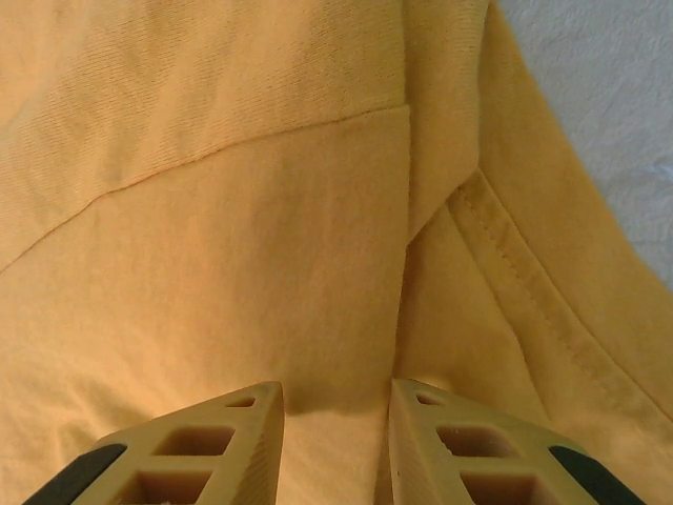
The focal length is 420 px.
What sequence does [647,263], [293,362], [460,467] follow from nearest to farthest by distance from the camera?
[460,467] → [647,263] → [293,362]

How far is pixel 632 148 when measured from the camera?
7.8cm

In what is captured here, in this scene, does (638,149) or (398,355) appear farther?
(398,355)

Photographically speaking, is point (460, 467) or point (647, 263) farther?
point (647, 263)

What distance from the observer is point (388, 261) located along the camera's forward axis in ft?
0.309

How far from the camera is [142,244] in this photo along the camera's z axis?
11.2cm

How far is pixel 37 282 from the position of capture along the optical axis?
0.127m

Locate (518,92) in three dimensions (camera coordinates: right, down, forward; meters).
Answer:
(0.036, -0.031, 0.080)

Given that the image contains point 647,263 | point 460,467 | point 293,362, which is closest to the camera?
point 460,467

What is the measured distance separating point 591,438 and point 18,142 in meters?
0.165

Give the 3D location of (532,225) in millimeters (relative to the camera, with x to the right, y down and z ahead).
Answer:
(42, -5, 87)

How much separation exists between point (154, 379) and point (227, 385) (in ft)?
0.097

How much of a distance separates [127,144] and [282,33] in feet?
0.165

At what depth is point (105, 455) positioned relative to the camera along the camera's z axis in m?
0.064

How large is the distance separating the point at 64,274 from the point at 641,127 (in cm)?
14.9

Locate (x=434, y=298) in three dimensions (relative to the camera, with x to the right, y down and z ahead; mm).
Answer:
(24, 12, 100)

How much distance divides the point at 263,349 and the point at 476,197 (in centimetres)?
6.3

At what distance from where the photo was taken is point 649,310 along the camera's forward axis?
0.084 m

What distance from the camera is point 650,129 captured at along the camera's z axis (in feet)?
0.251

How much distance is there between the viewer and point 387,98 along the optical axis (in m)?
0.085

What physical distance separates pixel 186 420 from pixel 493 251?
0.073 meters

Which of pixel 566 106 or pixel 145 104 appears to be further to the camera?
pixel 145 104

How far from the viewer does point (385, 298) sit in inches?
3.82
